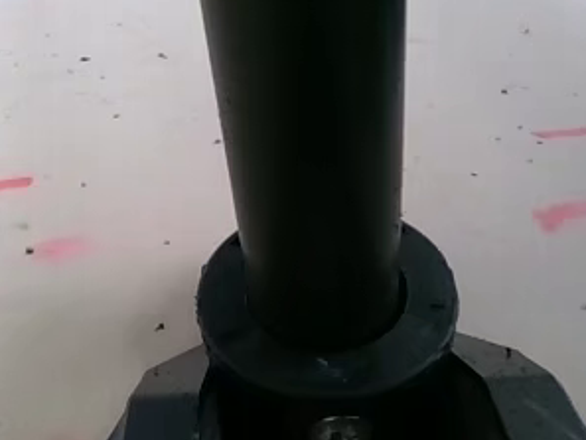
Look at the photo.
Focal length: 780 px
How big is the depth gap between pixel (x=56, y=139) and pixel (x=0, y=306), in cm? Roughly is fine.
Answer:
3
quick q: pixel (x=52, y=306) farther from cam than pixel (x=87, y=32)? (Y/N)
Answer:
N.
Find the distance between pixel (x=575, y=26) and the camera. (Unit: cm) Roughly is fine.
Answer:
17
Compare the depth of pixel (x=70, y=12) and pixel (x=229, y=251); which is closer to the camera?
Answer:
pixel (x=229, y=251)
